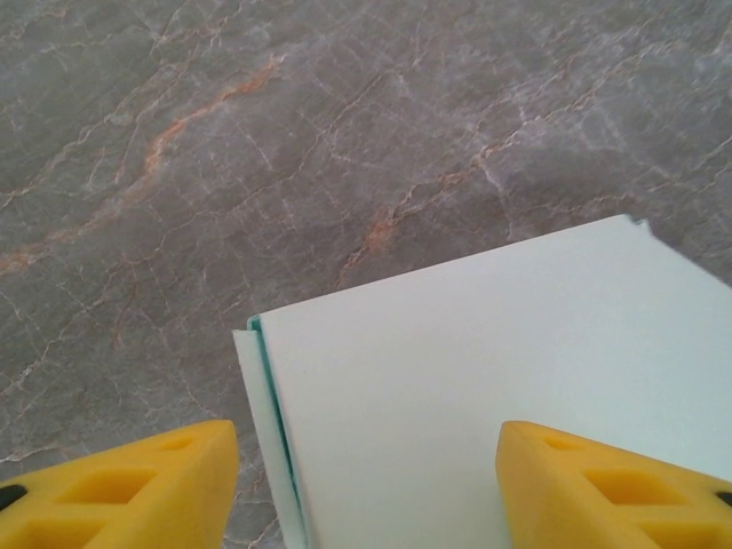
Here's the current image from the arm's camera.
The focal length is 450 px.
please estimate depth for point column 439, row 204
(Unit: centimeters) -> 21.3 cm
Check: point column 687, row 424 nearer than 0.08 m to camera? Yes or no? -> No
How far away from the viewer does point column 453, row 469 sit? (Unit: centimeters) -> 12.1 cm
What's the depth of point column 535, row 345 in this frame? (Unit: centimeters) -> 14.5 cm
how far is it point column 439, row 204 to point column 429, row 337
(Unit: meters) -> 0.088 m
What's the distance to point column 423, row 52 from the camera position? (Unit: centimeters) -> 23.0 cm
